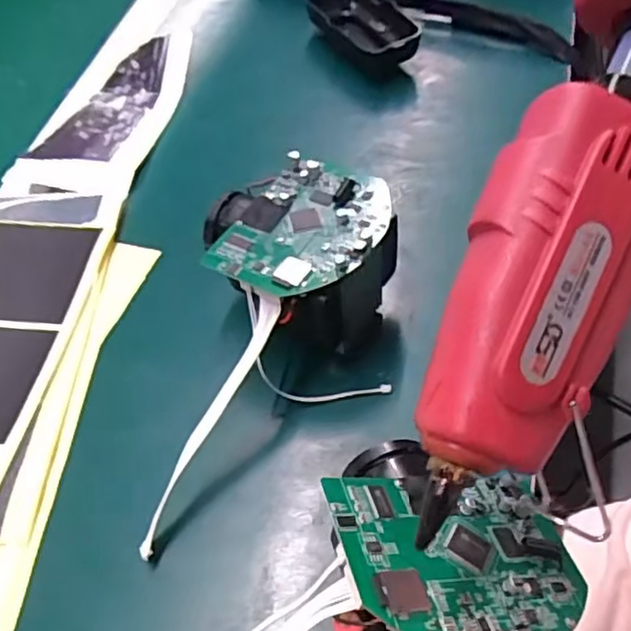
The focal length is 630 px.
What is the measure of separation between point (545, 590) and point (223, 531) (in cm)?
15.5

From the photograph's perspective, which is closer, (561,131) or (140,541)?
(561,131)

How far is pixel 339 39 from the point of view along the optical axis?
548 mm

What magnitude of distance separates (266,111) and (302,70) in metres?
0.061

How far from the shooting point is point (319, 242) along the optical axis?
0.320 meters

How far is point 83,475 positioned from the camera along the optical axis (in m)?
0.318

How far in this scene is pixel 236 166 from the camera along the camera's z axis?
488 millimetres

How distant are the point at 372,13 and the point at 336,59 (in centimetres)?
5.2

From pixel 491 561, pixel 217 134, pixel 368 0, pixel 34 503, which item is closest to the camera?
pixel 491 561

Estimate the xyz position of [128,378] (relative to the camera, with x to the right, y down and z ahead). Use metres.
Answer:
(-0.107, 0.039, 0.362)

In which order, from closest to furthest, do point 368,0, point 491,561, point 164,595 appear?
point 491,561 → point 164,595 → point 368,0

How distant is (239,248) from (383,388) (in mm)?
102

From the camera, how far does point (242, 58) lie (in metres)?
0.582

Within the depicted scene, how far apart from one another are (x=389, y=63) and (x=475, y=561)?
1.375 ft

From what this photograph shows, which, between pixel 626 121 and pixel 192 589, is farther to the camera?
pixel 192 589

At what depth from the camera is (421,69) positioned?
0.535m

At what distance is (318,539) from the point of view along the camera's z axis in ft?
0.929

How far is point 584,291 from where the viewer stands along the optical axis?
0.159 m

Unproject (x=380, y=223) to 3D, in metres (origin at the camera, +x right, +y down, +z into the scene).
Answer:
(0.032, -0.041, 0.325)

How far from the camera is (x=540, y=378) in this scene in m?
0.155

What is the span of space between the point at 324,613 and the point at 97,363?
0.762 feet

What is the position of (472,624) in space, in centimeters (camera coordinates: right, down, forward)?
(4.9, 9.6, 18.0)

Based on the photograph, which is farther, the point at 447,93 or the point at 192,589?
the point at 447,93
